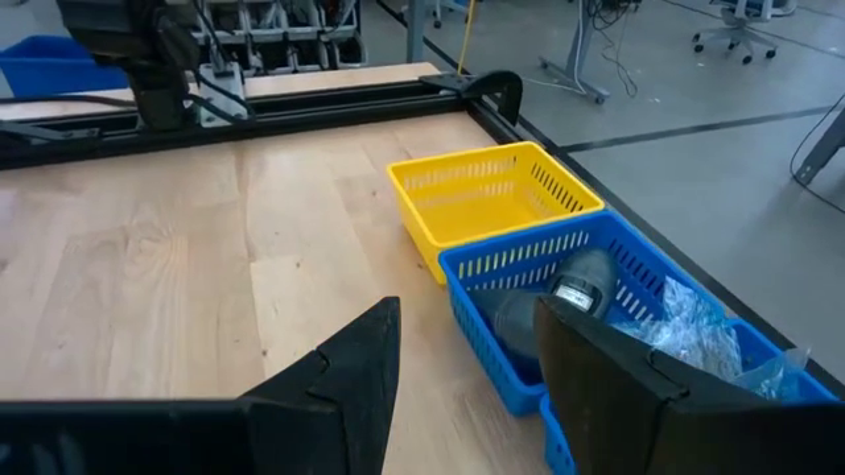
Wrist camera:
To be level with the yellow plastic bin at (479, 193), the gripper must still advance 31.3 centimetres.
To grasp the yellow plastic bin, the jaws have to slide right.
